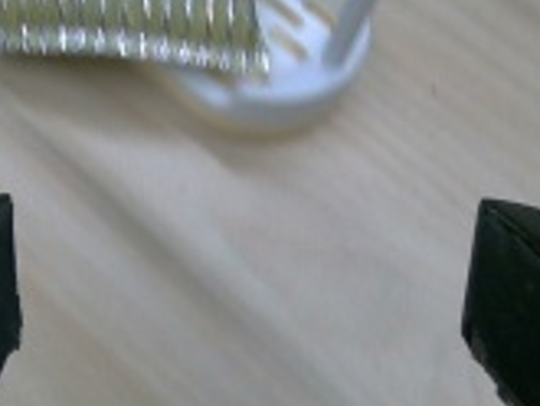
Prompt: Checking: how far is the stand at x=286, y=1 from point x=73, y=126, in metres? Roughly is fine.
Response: 0.08 metres

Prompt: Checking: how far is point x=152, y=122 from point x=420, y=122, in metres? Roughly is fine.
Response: 0.09 metres

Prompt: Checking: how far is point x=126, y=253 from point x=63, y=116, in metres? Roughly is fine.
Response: 0.05 metres

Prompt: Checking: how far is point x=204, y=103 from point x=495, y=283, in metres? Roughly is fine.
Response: 0.14 metres

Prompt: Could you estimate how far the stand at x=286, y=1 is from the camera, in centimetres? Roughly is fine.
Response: 25 centimetres

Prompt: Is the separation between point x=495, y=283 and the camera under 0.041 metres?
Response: no

